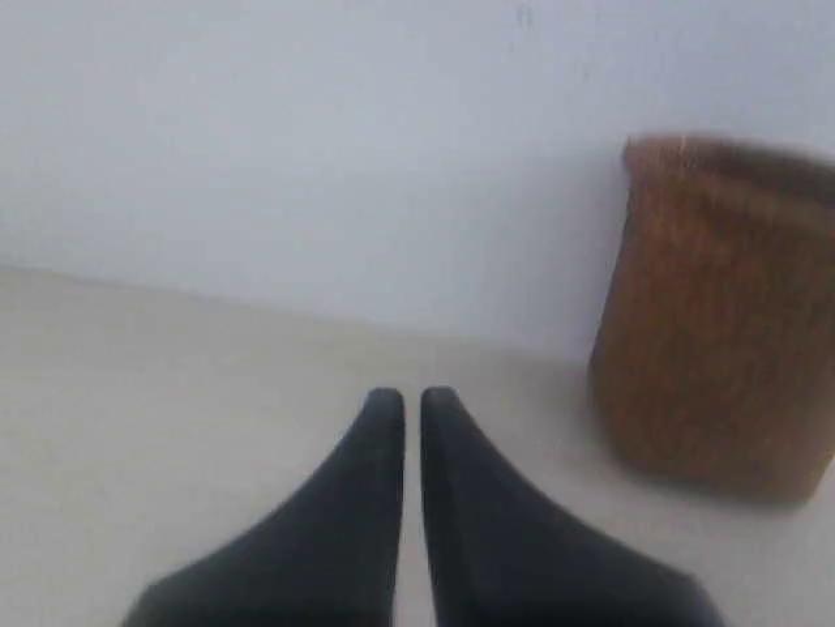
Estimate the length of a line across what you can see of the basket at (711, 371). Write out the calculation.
Actual span ≈ 29.1 cm
Edge pixels: (700, 482), (754, 146)
Apparent span = √((754 - 700)² + (482 - 146)²) = 340 px
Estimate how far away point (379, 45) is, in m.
0.609
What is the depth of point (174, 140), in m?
0.655
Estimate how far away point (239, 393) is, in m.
0.543
